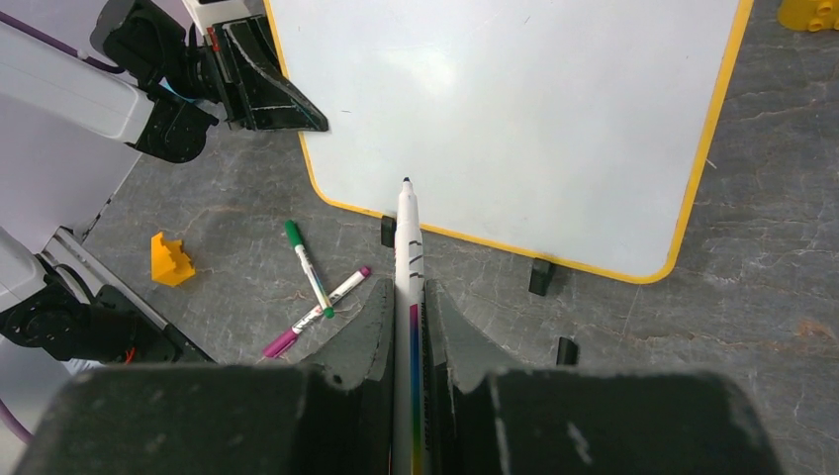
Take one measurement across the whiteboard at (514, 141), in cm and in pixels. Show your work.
Physical span ≈ 35.0 cm
Opposite edges: (301, 141), (709, 141)
Span in the image = 709 - 301 = 408 px
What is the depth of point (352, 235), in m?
0.46
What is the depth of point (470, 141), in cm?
34.5
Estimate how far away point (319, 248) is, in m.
0.47
